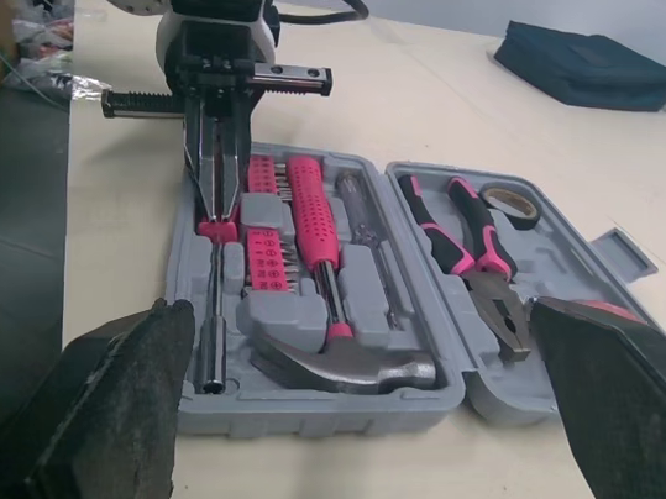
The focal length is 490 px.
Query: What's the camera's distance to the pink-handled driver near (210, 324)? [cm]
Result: 21.0
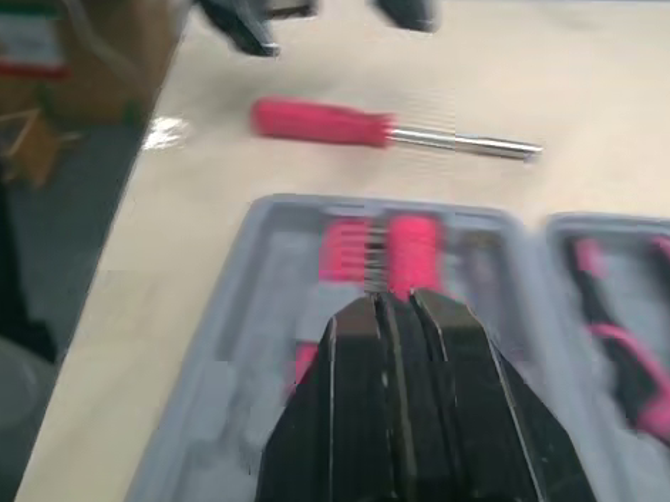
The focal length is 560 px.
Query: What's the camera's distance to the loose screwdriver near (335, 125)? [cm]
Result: 34.4
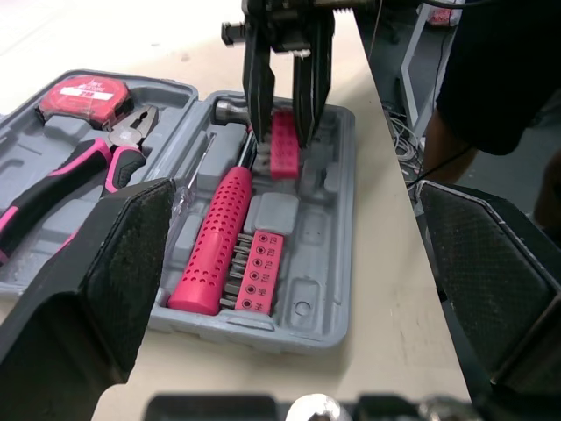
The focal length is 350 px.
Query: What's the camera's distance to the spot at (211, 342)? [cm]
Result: 17.5
